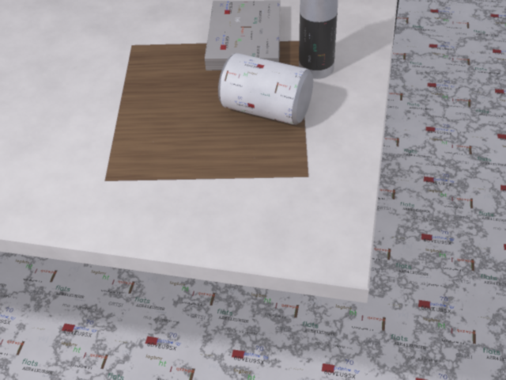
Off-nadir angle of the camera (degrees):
42°
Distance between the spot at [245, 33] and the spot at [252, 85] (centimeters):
17.3 centimetres
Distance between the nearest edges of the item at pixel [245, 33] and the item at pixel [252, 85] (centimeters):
3.5 centimetres
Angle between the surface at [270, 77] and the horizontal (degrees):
23°
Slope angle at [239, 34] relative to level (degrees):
0°
